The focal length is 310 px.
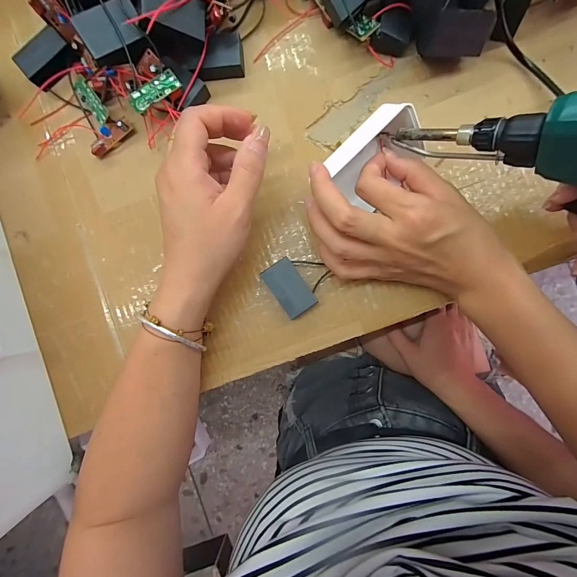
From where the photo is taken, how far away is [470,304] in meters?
0.23

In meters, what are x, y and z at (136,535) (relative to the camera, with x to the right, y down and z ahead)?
(-0.114, 0.185, 0.231)

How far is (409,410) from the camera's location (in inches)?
14.35

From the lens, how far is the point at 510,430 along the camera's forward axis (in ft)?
1.08

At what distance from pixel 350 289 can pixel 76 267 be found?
25.3cm

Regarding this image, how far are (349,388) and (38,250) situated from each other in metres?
0.38

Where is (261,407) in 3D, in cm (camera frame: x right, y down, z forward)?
(-9.3, 41.0, 106.3)

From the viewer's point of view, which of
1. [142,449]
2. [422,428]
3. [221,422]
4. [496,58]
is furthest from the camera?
[221,422]

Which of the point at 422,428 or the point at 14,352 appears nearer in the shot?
the point at 14,352

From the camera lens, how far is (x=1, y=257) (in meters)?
0.28

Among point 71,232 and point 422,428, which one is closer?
point 71,232

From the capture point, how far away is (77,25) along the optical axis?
0.752 feet

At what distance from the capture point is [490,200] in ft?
0.87

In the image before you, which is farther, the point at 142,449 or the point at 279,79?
the point at 279,79

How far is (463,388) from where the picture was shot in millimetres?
349

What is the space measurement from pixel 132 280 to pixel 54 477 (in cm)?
17.5

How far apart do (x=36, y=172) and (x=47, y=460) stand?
0.26 m

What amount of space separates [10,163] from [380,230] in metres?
0.34

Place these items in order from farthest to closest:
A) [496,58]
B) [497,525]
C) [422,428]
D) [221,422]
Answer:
[221,422]
[422,428]
[496,58]
[497,525]

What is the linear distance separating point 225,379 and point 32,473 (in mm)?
159

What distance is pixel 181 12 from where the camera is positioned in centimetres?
24.0

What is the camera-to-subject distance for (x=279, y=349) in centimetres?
27.3

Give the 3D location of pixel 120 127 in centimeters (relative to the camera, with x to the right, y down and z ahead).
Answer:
(-15.0, -14.4, 27.6)
